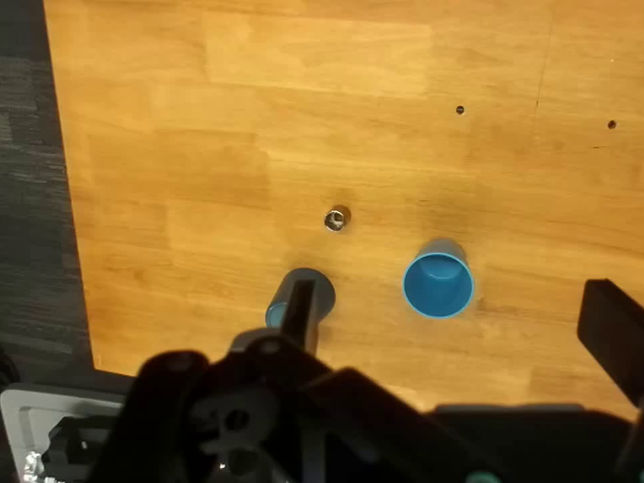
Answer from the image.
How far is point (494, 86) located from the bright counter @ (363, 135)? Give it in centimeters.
15.4 centimeters
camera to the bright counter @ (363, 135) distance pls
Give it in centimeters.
57.8 centimeters
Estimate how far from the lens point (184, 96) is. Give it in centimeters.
63.3 centimeters
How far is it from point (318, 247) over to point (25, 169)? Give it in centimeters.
158.5 centimeters
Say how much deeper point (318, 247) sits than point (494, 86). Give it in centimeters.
12.6 centimeters
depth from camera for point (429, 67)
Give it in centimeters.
53.2 centimeters
